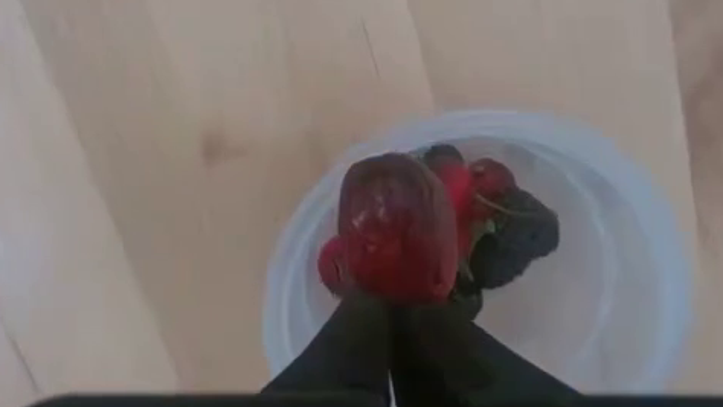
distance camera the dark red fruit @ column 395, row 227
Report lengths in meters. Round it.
That's 0.10 m.
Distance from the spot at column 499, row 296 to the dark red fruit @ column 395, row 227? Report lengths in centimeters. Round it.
Straight line: 13 cm.
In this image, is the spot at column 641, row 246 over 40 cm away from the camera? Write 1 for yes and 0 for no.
0
